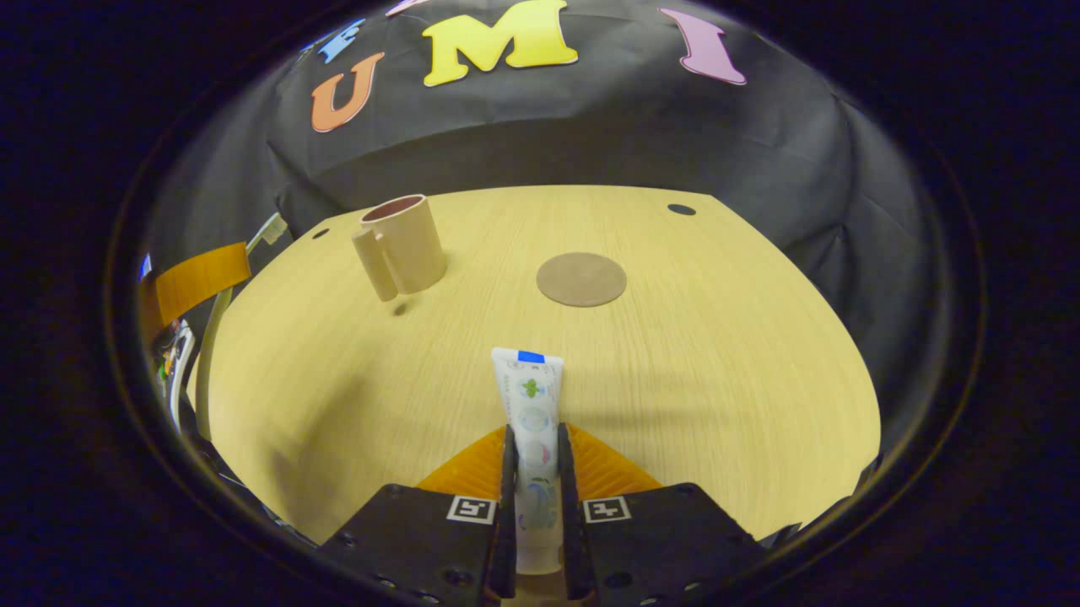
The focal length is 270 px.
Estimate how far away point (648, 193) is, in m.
0.49
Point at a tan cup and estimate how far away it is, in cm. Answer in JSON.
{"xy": [395, 241], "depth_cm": 22.5}
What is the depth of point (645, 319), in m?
0.23
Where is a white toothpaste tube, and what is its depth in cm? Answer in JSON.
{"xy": [530, 390], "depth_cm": 14.6}
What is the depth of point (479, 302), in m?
0.26
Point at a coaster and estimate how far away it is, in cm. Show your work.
Location: (579, 276)
Edges: (537, 279), (626, 279)
Apparent size = 626 - 537 = 89 px
True size ≈ 9.6 cm
Distance = focal length * true size / apparent size = 270 * 9.6 / 89 = 29.1 cm
